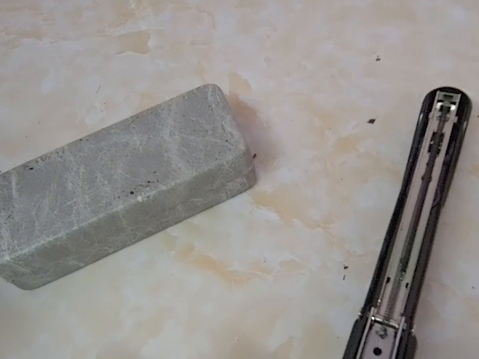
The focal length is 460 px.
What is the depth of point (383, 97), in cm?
31.3
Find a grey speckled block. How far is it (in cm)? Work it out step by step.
Position in the image: (83, 201)
Opposite edges: (87, 135), (134, 242)
Size in the image = sqrt((134 - 87)**2 + (242 - 135)**2) = 117 px
Physical size ~ 7.1 cm
Depth = focal length * physical size / size in the image = 460 * 7.1 / 117 = 27.9 cm
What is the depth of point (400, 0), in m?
0.359
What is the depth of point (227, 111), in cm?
28.2
